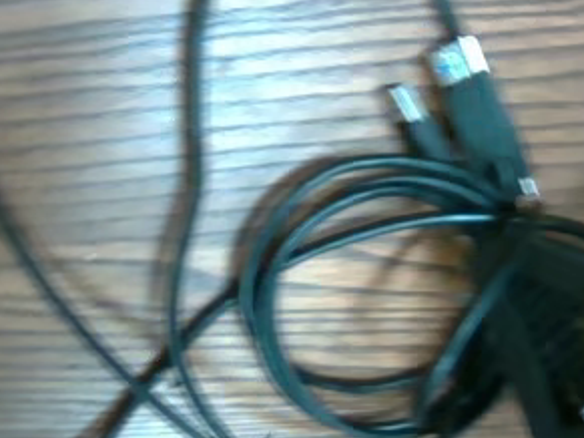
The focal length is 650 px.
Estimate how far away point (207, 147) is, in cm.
21.0
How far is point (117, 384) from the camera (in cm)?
22.5
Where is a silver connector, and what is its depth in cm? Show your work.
Pixel: (458, 61)
Edges: (433, 69), (480, 51)
Size in the image = √((480 − 433)² + (69 − 51)²) = 50 px
Physical size ≈ 1.6 cm
Depth = focal length × physical size ÷ size in the image = 650 × 1.6 ÷ 50 = 20.8 cm
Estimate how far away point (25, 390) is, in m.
0.219
